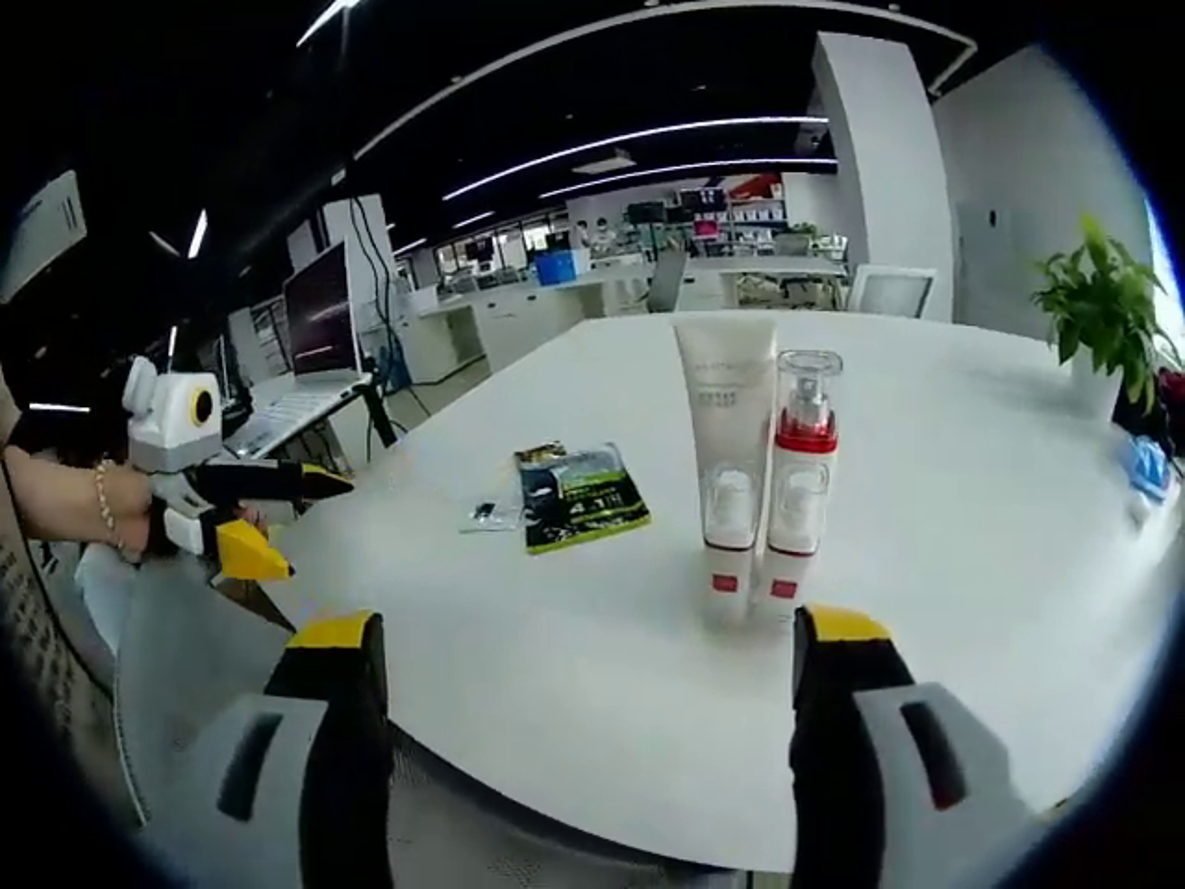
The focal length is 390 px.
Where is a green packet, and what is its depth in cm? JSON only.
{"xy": [582, 495], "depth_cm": 40.0}
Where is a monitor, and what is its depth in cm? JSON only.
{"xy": [323, 341], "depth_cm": 58.4}
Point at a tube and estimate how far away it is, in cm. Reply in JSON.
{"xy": [726, 352], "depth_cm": 20.4}
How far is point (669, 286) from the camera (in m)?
1.971
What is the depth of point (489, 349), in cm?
313.6
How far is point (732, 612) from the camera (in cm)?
21.7
